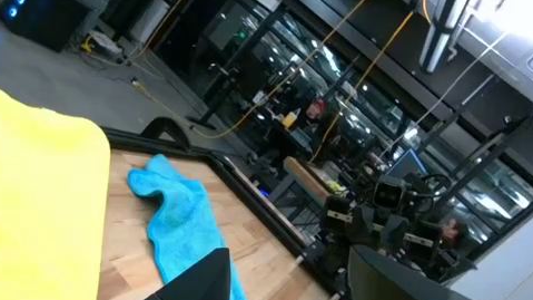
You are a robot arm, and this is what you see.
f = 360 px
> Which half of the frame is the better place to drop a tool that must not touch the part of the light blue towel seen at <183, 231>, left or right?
right
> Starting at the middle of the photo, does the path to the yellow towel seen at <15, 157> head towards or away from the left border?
towards
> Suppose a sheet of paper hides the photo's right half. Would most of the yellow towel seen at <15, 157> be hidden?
no
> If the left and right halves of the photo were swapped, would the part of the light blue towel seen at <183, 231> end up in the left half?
no
